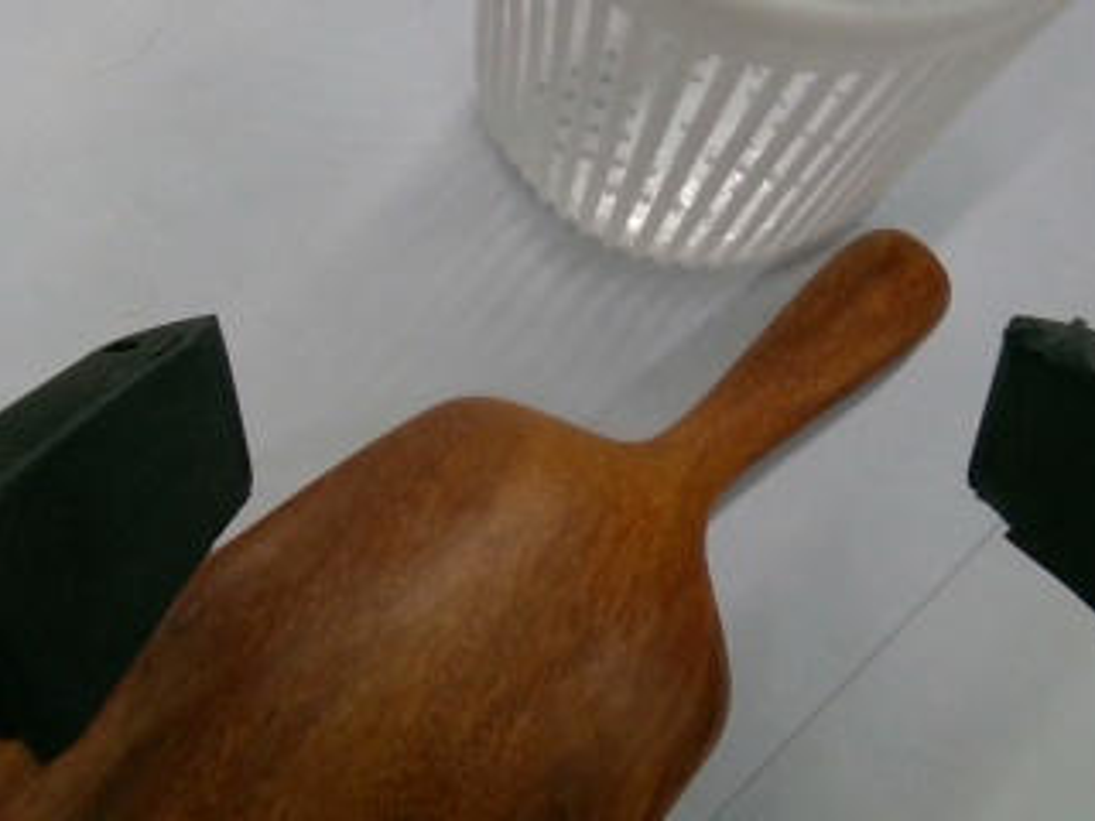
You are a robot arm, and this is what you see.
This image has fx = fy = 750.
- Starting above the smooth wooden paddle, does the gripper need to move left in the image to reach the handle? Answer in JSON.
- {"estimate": "no"}
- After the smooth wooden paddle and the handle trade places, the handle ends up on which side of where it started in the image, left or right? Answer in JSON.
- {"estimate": "left"}
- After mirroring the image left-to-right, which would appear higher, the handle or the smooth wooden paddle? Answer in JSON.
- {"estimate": "the handle"}
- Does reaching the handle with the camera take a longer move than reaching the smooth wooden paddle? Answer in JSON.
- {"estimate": "yes"}
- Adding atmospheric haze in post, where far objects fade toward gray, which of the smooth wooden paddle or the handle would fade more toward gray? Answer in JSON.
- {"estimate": "the handle"}
